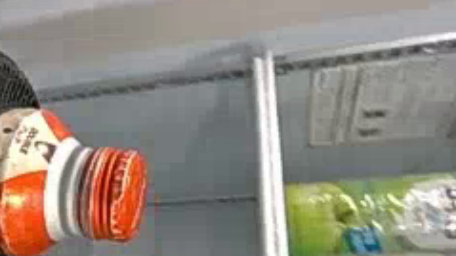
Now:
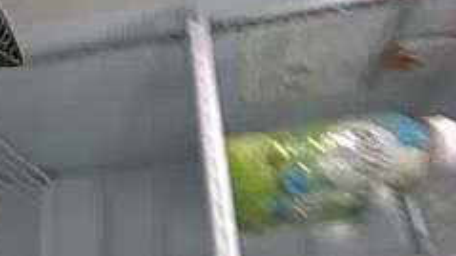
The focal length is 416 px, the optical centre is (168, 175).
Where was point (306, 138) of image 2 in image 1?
[383, 193]
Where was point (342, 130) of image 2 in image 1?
[429, 187]
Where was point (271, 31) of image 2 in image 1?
[345, 71]
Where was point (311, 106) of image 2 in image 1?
[387, 154]
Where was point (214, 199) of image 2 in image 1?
[271, 255]
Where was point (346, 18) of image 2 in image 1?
[433, 58]
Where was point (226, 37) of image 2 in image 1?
[294, 76]
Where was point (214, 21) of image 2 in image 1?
[282, 59]
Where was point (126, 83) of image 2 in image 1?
[185, 119]
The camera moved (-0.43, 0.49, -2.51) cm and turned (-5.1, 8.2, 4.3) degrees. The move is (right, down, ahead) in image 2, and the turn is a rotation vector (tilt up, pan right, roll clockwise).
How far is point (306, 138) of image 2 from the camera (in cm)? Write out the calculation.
In image 1: (383, 193)
Lens distortion: small
Corrected for the turn = (383, 193) rotated by (5.1, -8.2, -4.3) degrees = (312, 143)
Disparity in x = 312 − 306 = 6 px, too small to triangulate
Estimated depth ≈ 31.0 cm
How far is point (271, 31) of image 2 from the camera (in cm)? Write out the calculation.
In image 1: (345, 71)
Lens distortion: small
Corrected for the turn = (345, 71) rotated by (5.1, -8.2, -4.3) degrees = (273, 26)
Disparity in y = 26 − 31 = -5 px, too small to triangulate
Estimated depth ≈ 39.4 cm
